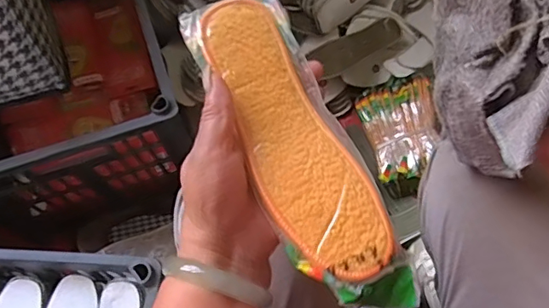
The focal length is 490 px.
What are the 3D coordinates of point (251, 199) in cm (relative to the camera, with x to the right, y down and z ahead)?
(-1.4, 3.0, 31.7)

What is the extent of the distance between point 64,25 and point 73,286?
570 millimetres

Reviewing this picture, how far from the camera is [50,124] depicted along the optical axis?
93.5cm

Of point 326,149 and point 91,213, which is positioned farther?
point 91,213

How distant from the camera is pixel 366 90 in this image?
0.927 metres

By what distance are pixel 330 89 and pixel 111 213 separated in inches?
18.00

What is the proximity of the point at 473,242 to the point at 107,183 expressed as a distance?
1.940ft

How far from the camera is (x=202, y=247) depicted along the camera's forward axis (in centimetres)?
30.7

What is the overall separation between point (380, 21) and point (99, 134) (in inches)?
22.58

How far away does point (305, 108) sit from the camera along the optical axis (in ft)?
1.132

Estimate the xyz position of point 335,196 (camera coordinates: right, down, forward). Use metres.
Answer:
(0.042, 0.029, 0.325)

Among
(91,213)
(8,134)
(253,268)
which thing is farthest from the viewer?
(8,134)

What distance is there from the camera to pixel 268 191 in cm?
32.0

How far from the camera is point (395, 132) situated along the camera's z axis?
87.9cm

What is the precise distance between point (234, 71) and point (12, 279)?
19.67 inches

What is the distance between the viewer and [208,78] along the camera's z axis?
0.318 m

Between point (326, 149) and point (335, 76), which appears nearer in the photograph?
point (326, 149)

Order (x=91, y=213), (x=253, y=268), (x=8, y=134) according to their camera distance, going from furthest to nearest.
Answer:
(x=8, y=134)
(x=91, y=213)
(x=253, y=268)

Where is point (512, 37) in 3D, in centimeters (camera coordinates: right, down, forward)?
(15.7, -7.6, 32.2)

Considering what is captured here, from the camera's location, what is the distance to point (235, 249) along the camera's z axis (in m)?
0.312

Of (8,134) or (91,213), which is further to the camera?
(8,134)

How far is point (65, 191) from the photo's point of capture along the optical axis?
78.8cm

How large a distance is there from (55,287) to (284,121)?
0.459 meters
